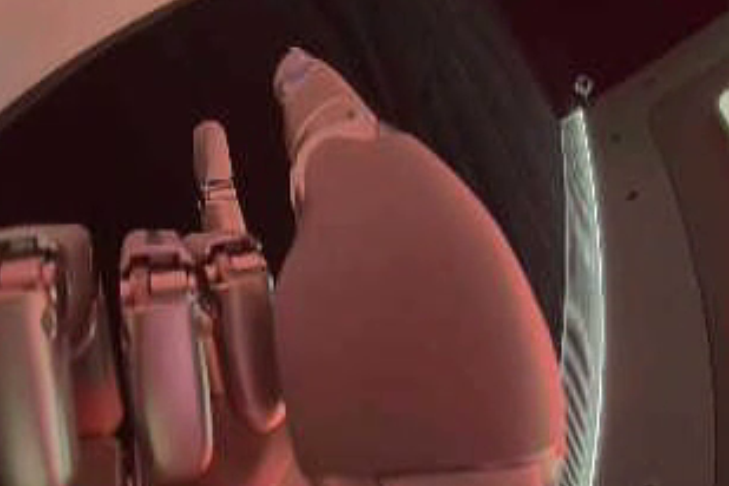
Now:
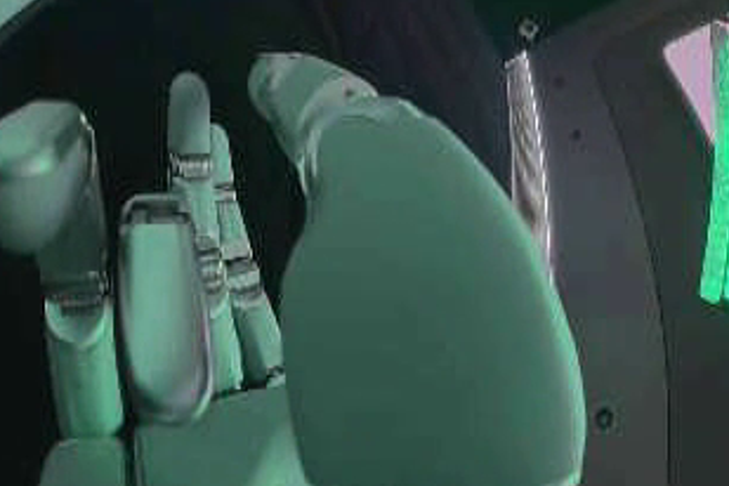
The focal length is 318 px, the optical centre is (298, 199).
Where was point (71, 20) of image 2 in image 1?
[150, 53]
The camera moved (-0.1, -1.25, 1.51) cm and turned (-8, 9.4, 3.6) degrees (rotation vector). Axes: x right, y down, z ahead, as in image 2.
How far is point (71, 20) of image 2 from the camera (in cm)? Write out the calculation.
Same point in image 1: (150, 53)
Lens distortion: too large to triangulate
Depth by eye ~ 16.6 cm
